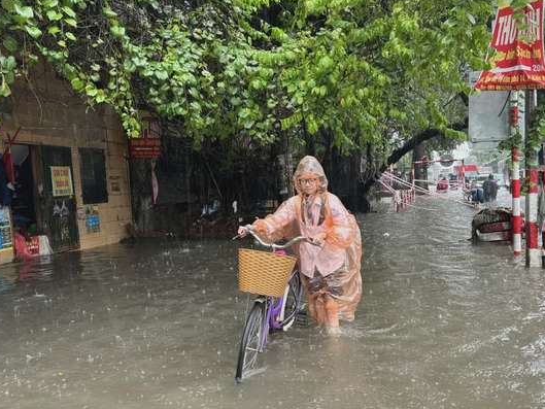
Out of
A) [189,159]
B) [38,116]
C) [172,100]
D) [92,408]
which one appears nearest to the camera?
[92,408]

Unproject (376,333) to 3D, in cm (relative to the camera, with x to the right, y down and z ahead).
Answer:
(100, 123, 522)

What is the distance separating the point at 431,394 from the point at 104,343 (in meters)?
3.00

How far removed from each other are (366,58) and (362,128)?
78.6 inches

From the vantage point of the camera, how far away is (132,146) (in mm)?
13051

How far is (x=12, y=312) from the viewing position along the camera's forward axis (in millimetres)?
6332

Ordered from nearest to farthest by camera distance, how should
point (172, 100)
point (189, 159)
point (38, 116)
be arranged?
point (172, 100)
point (38, 116)
point (189, 159)

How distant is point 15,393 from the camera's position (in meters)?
3.92

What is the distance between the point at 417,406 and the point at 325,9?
6.31 metres

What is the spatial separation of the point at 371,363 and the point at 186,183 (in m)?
12.4

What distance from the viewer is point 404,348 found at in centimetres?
475

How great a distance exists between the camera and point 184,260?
10.1m

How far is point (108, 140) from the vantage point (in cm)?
1308

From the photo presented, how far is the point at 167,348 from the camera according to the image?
4901mm

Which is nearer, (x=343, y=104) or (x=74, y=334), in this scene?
(x=74, y=334)

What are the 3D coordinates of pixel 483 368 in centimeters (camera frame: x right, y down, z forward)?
(164, 127, 423)

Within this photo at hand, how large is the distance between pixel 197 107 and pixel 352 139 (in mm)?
10087

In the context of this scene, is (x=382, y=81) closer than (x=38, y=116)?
Yes

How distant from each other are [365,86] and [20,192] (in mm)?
7689

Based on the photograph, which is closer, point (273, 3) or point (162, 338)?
point (162, 338)

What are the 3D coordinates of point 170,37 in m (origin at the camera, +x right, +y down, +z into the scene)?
(-1.36, -2.23, 7.28)

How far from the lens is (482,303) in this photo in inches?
247

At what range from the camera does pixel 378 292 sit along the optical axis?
7.06 m
